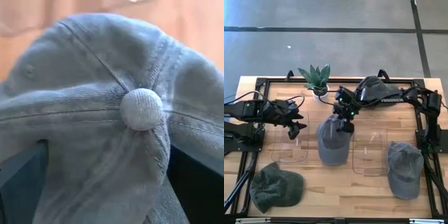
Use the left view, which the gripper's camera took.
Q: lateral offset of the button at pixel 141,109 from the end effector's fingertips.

right by 1.0cm

